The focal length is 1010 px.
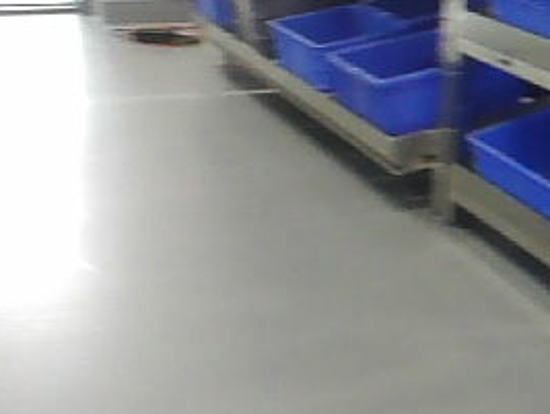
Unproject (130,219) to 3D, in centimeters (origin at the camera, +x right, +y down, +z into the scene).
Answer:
(-37.2, 3.4, 273.6)

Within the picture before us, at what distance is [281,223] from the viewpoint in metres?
2.683

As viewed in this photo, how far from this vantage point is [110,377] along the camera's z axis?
6.497 feet

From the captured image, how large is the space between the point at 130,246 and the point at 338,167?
2.563 ft

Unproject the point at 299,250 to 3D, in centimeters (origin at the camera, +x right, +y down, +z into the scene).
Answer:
(6.2, 10.7, 252.1)

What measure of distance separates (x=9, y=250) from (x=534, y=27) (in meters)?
1.351

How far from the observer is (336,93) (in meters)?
3.016

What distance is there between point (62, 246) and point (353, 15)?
1379 millimetres

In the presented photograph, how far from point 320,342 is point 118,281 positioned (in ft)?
1.806

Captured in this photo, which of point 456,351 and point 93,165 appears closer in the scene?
point 456,351

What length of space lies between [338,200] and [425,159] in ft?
0.877

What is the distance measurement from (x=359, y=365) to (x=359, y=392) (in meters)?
0.099

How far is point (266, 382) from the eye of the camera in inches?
76.55

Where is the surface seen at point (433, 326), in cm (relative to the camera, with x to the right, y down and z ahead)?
(33.5, 25.4, 213.0)

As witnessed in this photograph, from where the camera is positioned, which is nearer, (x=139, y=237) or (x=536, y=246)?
(x=536, y=246)

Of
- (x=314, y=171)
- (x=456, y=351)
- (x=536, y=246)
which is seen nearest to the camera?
(x=456, y=351)

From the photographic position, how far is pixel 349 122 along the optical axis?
2.927m

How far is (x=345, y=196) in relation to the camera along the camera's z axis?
2.855m

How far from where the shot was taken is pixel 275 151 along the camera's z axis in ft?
10.626

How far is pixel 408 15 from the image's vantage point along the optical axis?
331.3cm

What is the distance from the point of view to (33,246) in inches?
101.95

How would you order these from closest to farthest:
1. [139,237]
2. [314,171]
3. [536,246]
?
[536,246] → [139,237] → [314,171]
